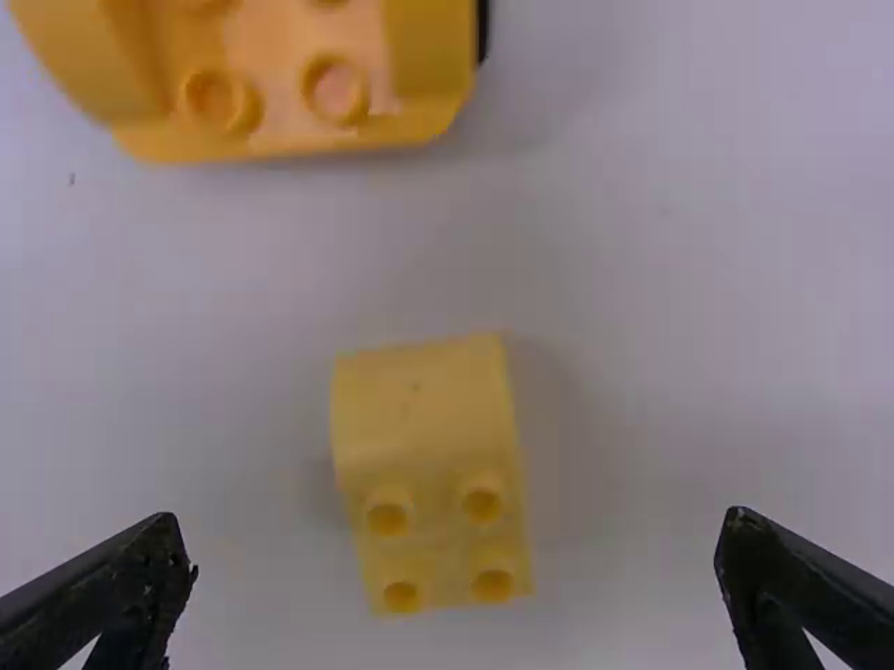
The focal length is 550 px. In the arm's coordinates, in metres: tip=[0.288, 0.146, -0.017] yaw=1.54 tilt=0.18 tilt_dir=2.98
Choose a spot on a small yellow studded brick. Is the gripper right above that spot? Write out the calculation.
Small yellow studded brick: at (430, 469)
Spot straight below the gripper: (452, 542)
Error right in the image ≈ -0.004 m
Error up in the image ≈ 0.015 m
Image right, in the arm's axes = (cos(yaw), sin(yaw)) = (cos(1.54), sin(1.54)) = (0.031, 1.000)
Image up, in the arm's axes = (-sin(yaw), cos(yaw)) = (-1.000, 0.031)
Move = error right * image right + error up * image up = -0.004 * (0.031, 1.000) + 0.015 * (-1.000, 0.031) = (-0.015, -0.004) m
Goal = tip + move = (0.288, 0.146) + (-0.015, -0.004) = (0.273, 0.142) m
Distance to move = sqrt((-0.015)^2 + (-0.004)^2) = 0.016 m
Lined up (within 0.02 m)? 0.016 < 0.02, so yes
